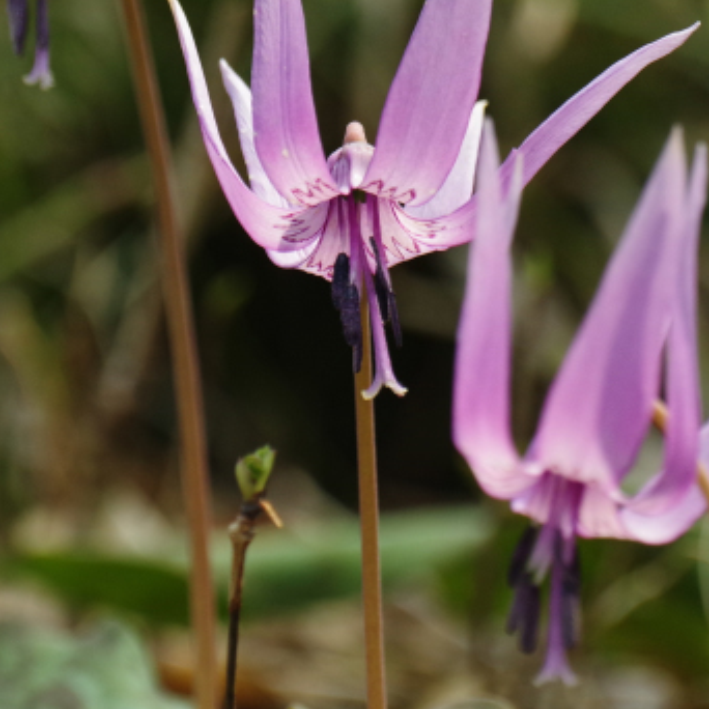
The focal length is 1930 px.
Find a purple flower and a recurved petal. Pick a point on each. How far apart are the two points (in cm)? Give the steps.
Purple flower: at (600, 392), depth ≈ 20.3 cm
Recurved petal: at (490, 338), depth ≈ 20.2 cm
Offset in the image plane ≈ 1.3 cm
Depth offset = 20.3 - 20.2 = 0.1 cm
Total distance = √(offset in the image plane² + depth offset²) = √(1.3² + 0.1²) = 1.3 cm
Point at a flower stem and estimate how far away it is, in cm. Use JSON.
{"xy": [187, 403], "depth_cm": 27.6}
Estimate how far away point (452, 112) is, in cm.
22.3
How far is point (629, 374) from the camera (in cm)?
20.2
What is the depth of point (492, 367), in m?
0.203
